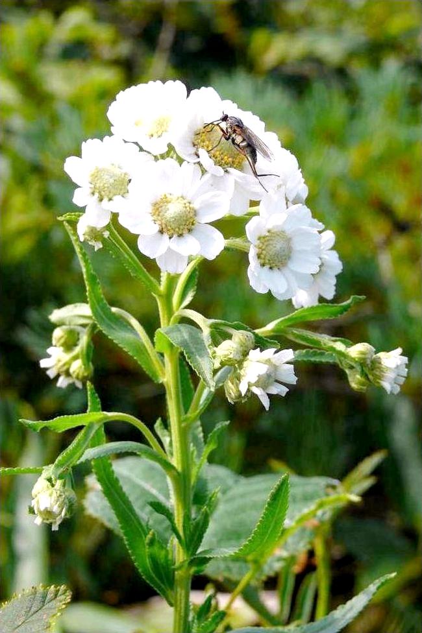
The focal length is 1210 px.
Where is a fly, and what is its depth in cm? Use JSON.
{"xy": [242, 142], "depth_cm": 14.6}
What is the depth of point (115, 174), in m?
0.145
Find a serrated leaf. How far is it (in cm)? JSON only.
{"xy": [126, 514], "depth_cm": 15.7}
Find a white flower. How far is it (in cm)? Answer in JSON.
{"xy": [223, 150], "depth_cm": 14.7}
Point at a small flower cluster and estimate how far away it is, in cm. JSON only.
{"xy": [200, 190], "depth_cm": 14.4}
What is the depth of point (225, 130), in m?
0.147
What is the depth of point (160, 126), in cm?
14.7
